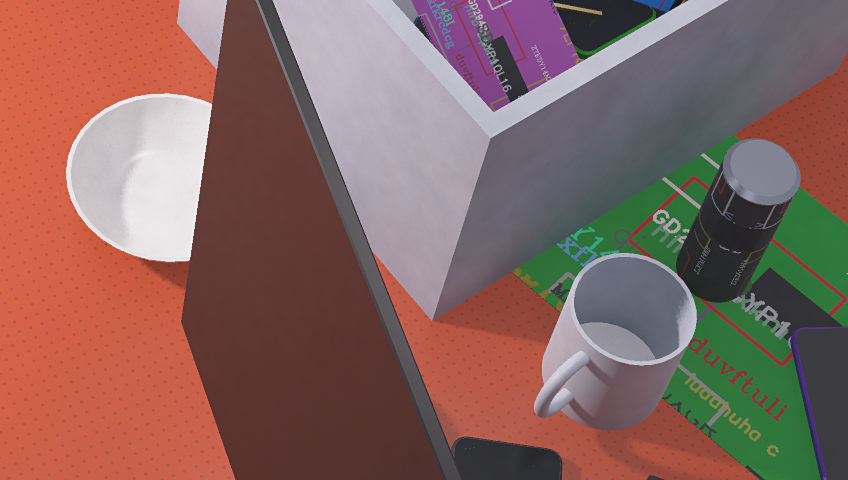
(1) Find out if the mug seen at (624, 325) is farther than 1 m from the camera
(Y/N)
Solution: Y.
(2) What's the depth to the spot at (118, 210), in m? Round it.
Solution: 1.6
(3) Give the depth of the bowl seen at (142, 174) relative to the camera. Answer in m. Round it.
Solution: 1.6
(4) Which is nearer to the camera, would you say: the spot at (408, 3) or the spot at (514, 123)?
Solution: spot at (514, 123)
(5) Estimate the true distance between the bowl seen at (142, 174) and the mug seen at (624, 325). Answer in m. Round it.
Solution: 0.3
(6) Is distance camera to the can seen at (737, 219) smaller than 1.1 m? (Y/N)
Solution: N.
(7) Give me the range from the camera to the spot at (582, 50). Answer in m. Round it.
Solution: 1.7
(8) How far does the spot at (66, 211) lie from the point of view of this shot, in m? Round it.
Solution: 1.6
